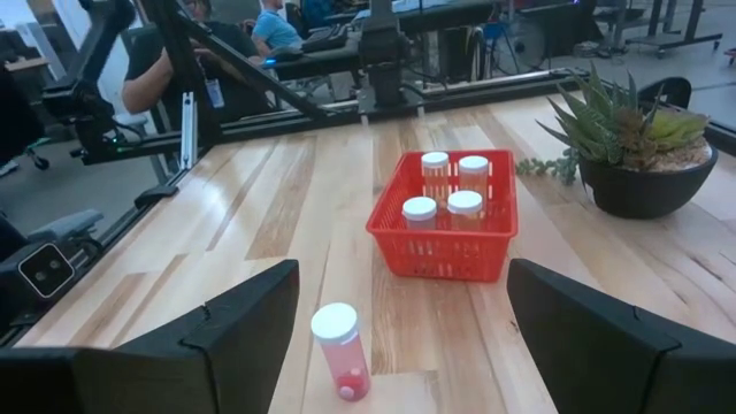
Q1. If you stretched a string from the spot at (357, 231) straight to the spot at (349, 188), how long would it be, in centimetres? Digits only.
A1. 11.3

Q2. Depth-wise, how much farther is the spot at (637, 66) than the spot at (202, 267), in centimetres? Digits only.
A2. 297.1

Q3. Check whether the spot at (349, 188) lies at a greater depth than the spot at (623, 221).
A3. yes

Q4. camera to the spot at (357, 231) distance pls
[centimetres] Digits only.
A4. 39.3

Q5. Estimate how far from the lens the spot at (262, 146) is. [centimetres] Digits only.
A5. 70.2

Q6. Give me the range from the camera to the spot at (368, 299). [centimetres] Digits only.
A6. 30.5

